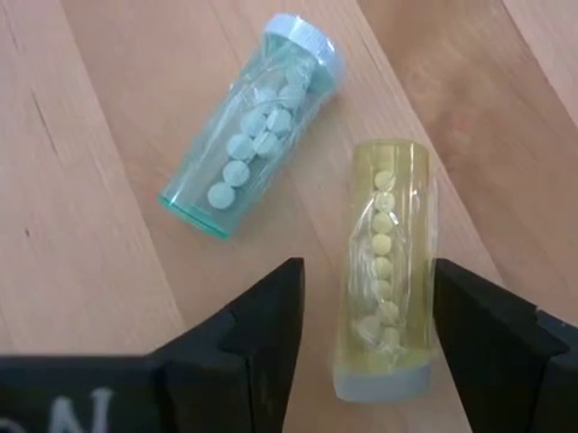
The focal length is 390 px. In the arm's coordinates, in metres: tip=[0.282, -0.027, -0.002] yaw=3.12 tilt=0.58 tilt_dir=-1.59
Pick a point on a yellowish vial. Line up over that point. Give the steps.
Yellowish vial: at (381, 283)
Where the gripper would land: (373, 281)
Gap right in the picture ≈ 0.002 m
Gap up in the picture ≈ -0.001 m
Picture right, in the arm's axes = (cos(yaw), sin(yaw)) = (cos(3.12), sin(3.12)) = (-1.000, 0.022)
Picture up, in the arm's axes = (-sin(yaw), cos(yaw)) = (-0.022, -1.000)
Move = gap right × picture right + gap up × picture up = 0.002 × (-1.000, 0.022) + (-0.001) × (-0.022, -1.000) = (-0.002, 0.001) m
Goal = tip + move = (0.282, -0.027) + (-0.002, 0.001) = (0.280, -0.026) m
Length of the move = √((-0.002)² + 0.001²) = 0.002 m
Lined up to begin with (within 0.02 m)? 0.002 < 0.02, so yes
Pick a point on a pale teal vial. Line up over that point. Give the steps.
Pale teal vial: at (252, 124)
Where the gripper would land: (373, 281)
Gap right in the picture ≈ -0.034 m
Gap up in the picture ≈ 0.040 m
Picture right, in the arm's axes = (cos(yaw), sin(yaw)) = (cos(3.12), sin(3.12)) = (-1.000, 0.022)
Picture up, in the arm's axes = (-sin(yaw), cos(yaw)) = (-0.022, -1.000)
Move = gap right × picture right + gap up × picture up = -0.034 × (-1.000, 0.022) + 0.040 × (-0.022, -1.000) = (0.033, -0.041) m
Goal = tip + move = (0.282, -0.027) + (0.033, -0.041) = (0.315, -0.068) m
Length of the move = √(0.033² + (-0.041)²) = 0.053 m
Lined up to begin with (within 0.02 m)? 0.053 ≥ 0.02, so no
